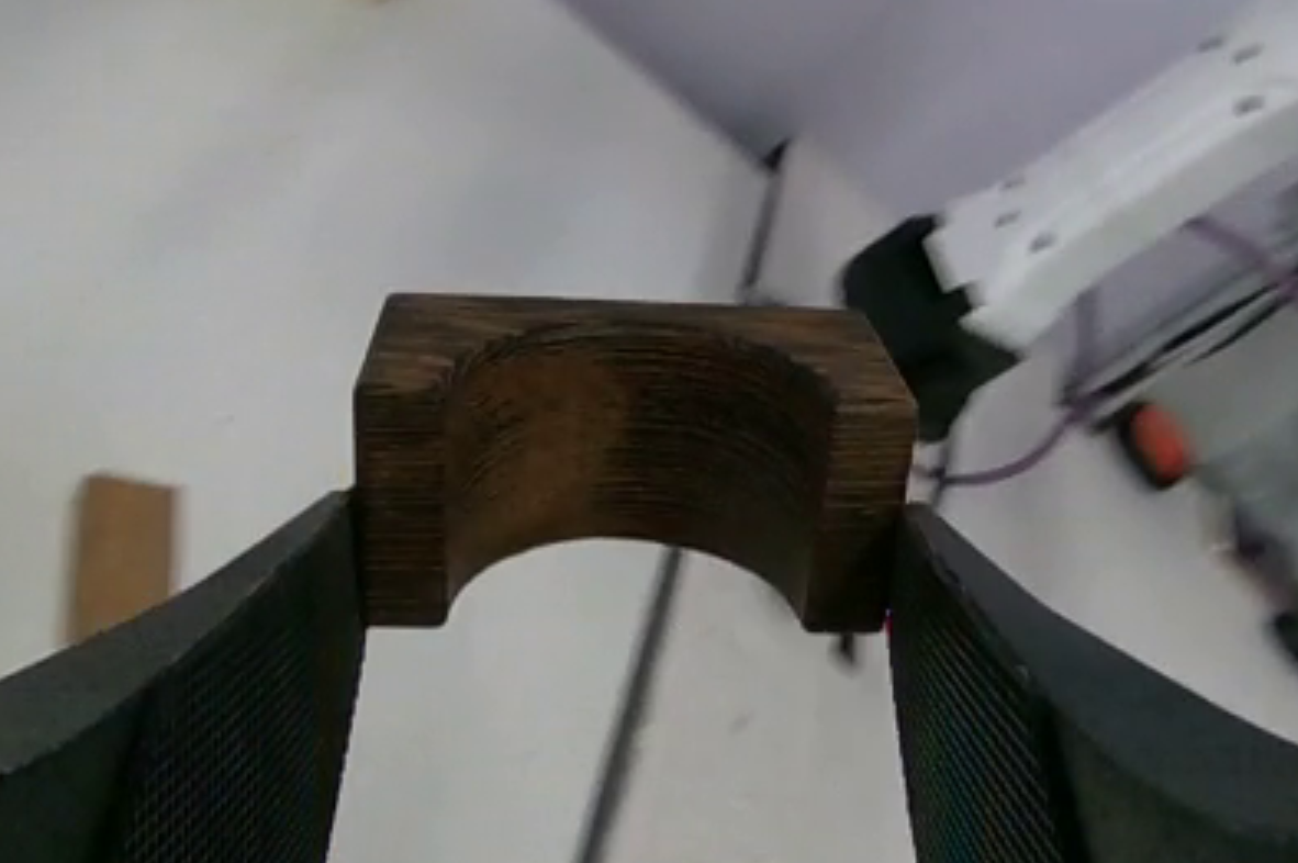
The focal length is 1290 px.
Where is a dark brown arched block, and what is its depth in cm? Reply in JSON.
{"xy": [729, 433], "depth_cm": 15.5}
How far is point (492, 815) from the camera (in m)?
0.473
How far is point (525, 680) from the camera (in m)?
0.519
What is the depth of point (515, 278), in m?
0.662
